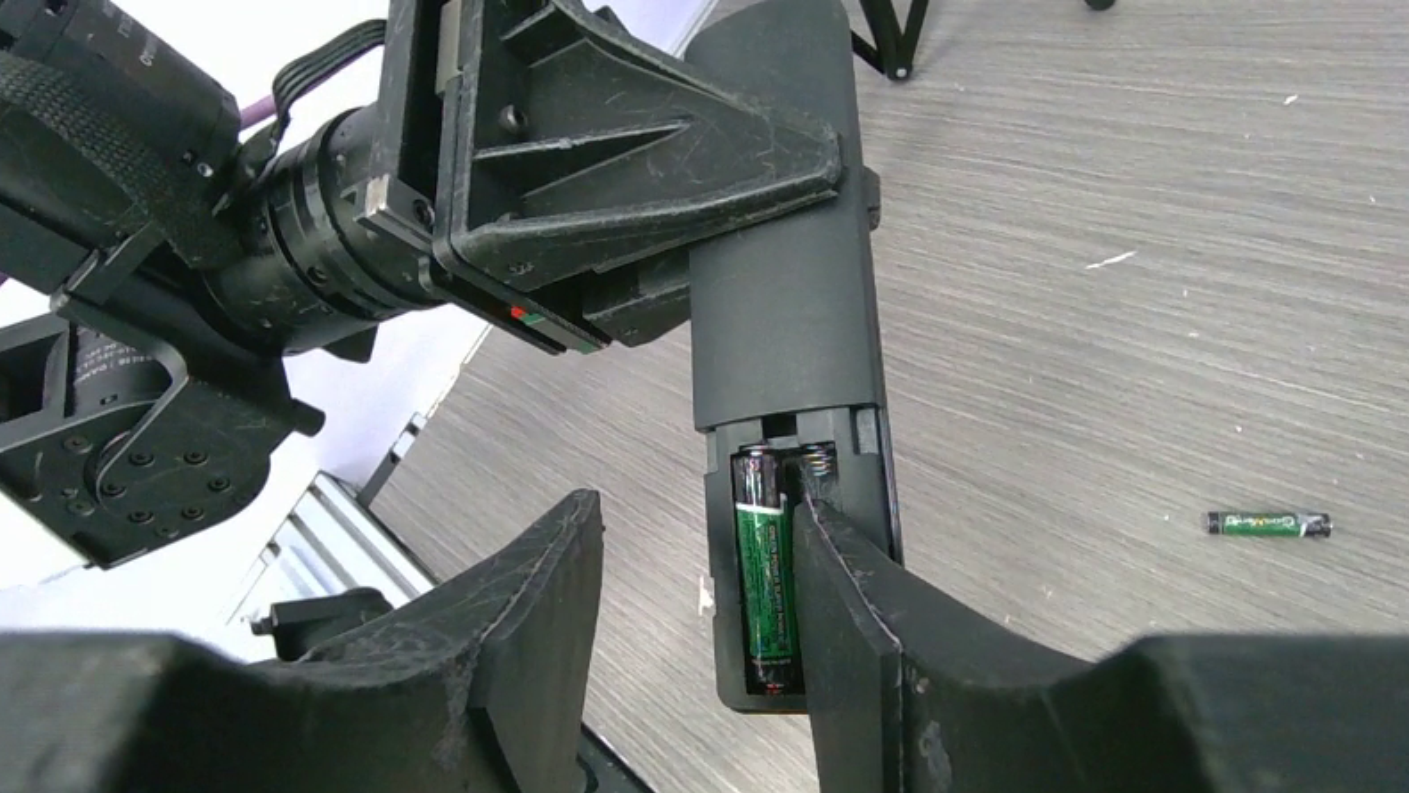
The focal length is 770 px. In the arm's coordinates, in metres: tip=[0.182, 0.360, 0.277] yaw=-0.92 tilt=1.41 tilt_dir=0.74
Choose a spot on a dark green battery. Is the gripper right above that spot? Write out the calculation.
Dark green battery: pixel (766, 571)
Spot straight below the gripper: (982, 712)
Gap right in the image ≈ 0.015 m (measured parallel to the ground, though from here the point appears left of the landing spot)
Gap up in the image ≈ -0.012 m (measured parallel to the ground, though from here the point appears above the landing spot)
Image right, in the arm's axes = (cos(yaw), sin(yaw)) = (cos(-0.92), sin(-0.92)) = (0.606, -0.796)
Image up, in the arm's axes = (-sin(yaw), cos(yaw)) = (0.796, 0.606)
Move = gap right * image right + gap up * image up = 0.015 * (0.606, -0.796) + (-0.012) * (0.796, 0.606) = (0.000, -0.019) m
Target = tip + move = (0.182, 0.360) + (0.000, -0.019) = (0.182, 0.341) m
Length of the move = sqrt(0.000^2 + (-0.019)^2) = 0.019 m
Lined up (within 0.02 m)? 0.019 < 0.02, so yes
